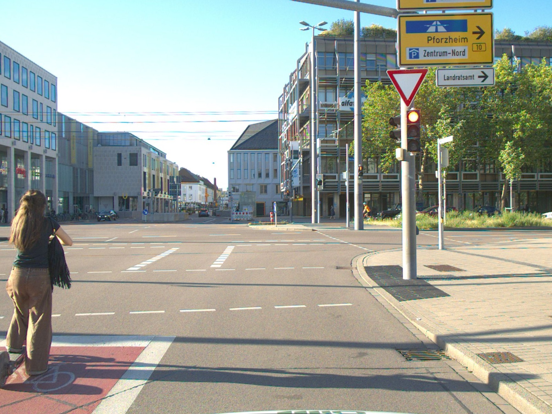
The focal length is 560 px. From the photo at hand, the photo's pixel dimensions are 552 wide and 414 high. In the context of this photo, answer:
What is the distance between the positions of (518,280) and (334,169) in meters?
57.2

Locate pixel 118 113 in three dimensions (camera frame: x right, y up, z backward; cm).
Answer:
(-933, 531, -3338)

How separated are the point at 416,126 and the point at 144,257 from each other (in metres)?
48.6

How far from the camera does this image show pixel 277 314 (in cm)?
793

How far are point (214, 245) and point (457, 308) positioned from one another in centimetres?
1346

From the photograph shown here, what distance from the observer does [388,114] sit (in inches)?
2216

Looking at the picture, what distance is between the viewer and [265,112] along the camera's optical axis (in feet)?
112

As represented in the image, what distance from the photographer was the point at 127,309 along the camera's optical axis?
813 centimetres

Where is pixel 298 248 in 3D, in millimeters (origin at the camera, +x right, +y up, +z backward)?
(767, -1354, -19003)

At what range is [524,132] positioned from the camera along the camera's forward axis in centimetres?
5402

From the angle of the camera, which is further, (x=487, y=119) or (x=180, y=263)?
(x=487, y=119)

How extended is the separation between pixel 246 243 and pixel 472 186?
53.1 meters

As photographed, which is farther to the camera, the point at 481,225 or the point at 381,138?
the point at 381,138

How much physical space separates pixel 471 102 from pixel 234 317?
65.6 metres

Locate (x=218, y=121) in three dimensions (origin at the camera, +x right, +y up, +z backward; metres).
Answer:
(-3.77, 5.36, -37.03)

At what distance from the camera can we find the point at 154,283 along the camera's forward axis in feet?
35.3

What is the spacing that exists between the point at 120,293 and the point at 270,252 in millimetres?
8345

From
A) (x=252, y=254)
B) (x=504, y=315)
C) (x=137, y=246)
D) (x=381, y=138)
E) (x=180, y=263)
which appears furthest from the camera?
(x=381, y=138)

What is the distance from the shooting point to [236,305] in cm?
849

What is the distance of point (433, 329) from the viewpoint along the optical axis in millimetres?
6703

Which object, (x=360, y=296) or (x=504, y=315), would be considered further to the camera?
(x=360, y=296)

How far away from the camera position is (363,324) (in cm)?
720

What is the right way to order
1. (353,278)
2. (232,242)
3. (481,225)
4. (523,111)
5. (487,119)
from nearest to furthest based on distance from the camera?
(353,278) < (232,242) < (481,225) < (523,111) < (487,119)
